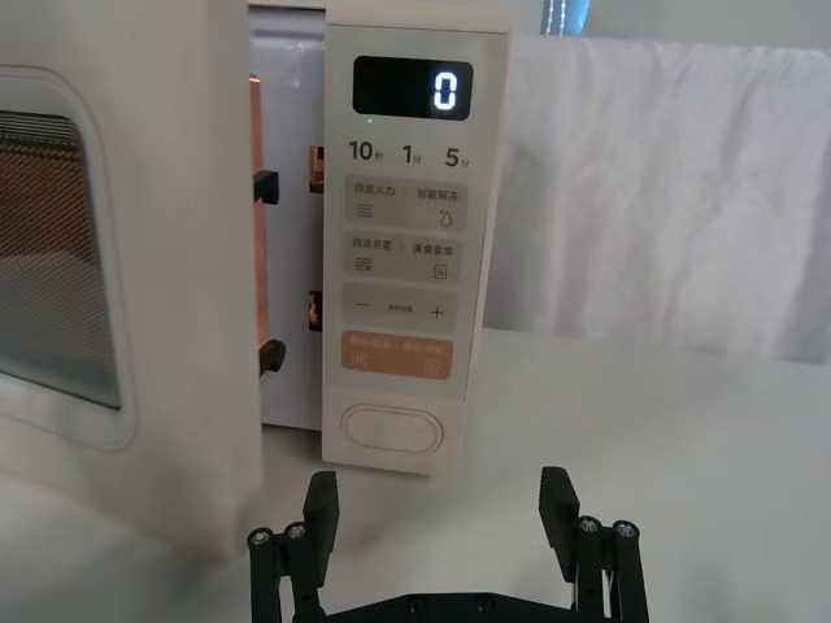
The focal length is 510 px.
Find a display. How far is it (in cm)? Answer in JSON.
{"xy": [412, 88], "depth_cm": 22.4}
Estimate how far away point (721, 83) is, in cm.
51.9
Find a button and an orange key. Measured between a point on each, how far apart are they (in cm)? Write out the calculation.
Button: at (391, 430), depth ≈ 28.6 cm
Orange key: at (396, 354), depth ≈ 26.9 cm
Offset across the image ≈ 4.4 cm
Depth offset = 28.6 - 26.9 = 1.7 cm
Total distance = sqrt(offset across the image^2 + depth offset^2) = sqrt(4.4^2 + 1.7^2) = 4.7 cm
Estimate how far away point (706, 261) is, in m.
0.572
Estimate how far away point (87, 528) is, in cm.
25.7
